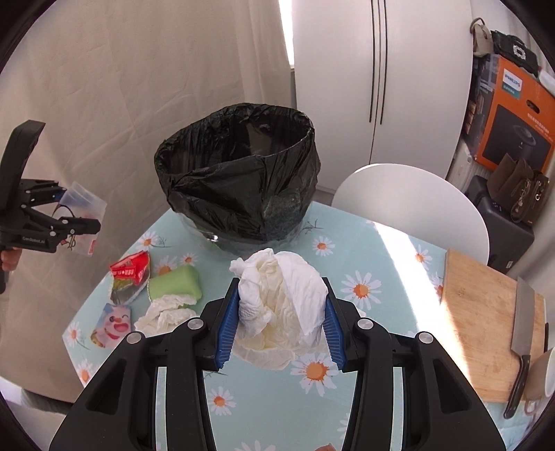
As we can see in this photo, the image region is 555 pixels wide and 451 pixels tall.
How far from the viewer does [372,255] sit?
332 millimetres

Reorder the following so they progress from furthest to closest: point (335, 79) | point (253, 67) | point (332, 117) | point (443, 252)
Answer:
point (332, 117)
point (335, 79)
point (253, 67)
point (443, 252)

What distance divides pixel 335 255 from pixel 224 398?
0.276 m

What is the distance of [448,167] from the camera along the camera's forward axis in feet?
2.889

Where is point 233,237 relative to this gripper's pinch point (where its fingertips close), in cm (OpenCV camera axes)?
(-5.1, -2.9, 12.0)

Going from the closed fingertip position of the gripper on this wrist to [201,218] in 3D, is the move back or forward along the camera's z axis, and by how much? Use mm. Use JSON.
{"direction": "forward", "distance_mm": 95}

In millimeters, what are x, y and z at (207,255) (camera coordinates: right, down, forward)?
(-123, 45, 368)

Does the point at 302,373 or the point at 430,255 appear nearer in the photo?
the point at 302,373

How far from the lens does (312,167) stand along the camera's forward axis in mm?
254

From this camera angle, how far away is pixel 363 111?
986 mm

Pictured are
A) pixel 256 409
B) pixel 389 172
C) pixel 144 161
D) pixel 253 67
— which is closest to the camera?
pixel 256 409

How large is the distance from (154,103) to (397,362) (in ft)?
2.433

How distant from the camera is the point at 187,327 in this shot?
0.236 ft

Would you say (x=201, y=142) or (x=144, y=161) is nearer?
(x=201, y=142)

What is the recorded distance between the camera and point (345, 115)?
1.058 meters

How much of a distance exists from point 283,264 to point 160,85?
695 millimetres

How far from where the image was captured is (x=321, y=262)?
33.6 cm

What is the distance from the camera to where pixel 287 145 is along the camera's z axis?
36.8cm

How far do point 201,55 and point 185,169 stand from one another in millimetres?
546

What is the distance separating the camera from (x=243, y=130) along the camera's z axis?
1.254ft

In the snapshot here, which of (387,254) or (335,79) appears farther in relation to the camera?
(335,79)

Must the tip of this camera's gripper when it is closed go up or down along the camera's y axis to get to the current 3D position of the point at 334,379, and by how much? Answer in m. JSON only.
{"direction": "down", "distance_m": 0.151}

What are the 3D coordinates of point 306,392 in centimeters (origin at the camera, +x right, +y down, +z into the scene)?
(3.7, 20.1, 20.7)

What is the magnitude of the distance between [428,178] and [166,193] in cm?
47.9

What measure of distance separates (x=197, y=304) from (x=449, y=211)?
0.498 meters

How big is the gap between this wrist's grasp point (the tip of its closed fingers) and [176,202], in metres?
0.161

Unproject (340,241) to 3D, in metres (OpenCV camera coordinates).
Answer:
(0.111, 0.019, 0.359)
